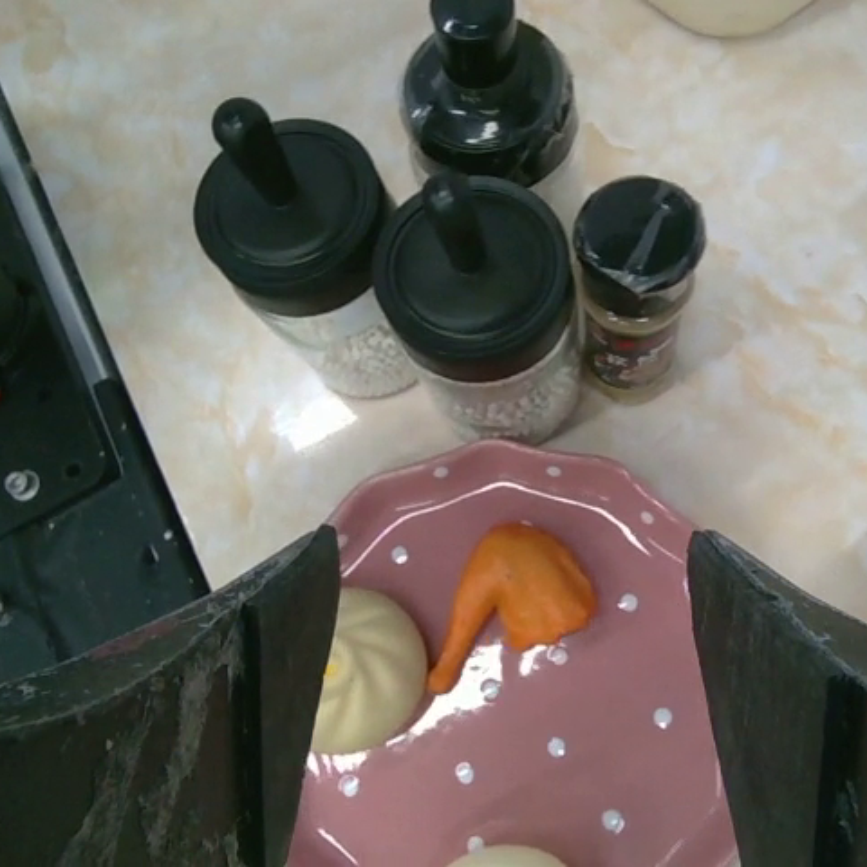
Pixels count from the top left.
Is the small jar at (x=642, y=239) to the gripper's left or to its right? right
Work out how far left or right the black-capped jar at (x=486, y=91) is from the claw. In cm, please. left by 1.0 cm
Is the gripper pointing at the black cap at (x=472, y=261) tightly enough, meaning within 3 cm? True or false? true
How much reach is still needed along the approach axis to get level with the black cap at (x=472, y=261), in cm? ~10.6 cm
How far in front of the end effector tip, along its axis, is the small jar at (x=642, y=239), in cm? ~11.9 cm
Compute the depth of the black-capped jar at (x=486, y=91) in camera coordinates. In cm, please. ~24.4 cm
